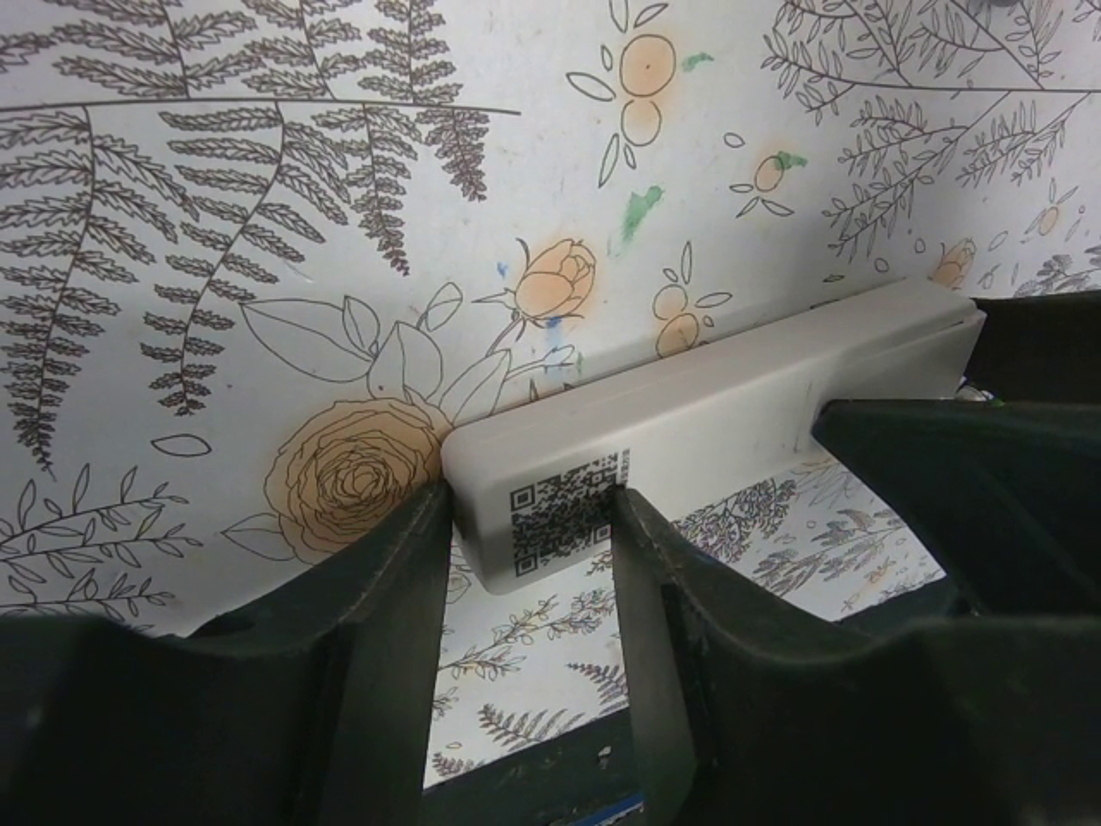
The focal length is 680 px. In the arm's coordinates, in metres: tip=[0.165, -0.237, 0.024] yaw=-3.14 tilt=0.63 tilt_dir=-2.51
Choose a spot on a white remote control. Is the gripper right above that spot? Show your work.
White remote control: pixel (740, 405)
Where the gripper would land: (530, 500)
Error right in the image: about 0.048 m
Error up in the image: about 0.017 m
Image right, in the arm's axes = (cos(yaw), sin(yaw)) = (cos(-3.14), sin(-3.14)) = (-1.000, -0.002)
Image up, in the arm's axes = (-sin(yaw), cos(yaw)) = (0.002, -1.000)
Move = error right * image right + error up * image up = 0.048 * (-1.000, -0.002) + 0.017 * (0.002, -1.000) = (-0.048, -0.017) m
Target = tip + move = (0.165, -0.237) + (-0.048, -0.017) = (0.117, -0.254) m
Distance to move = sqrt((-0.048)^2 + (-0.017)^2) = 0.051 m
Lined up (within 0.02 m)? 0.051 >= 0.02, so no
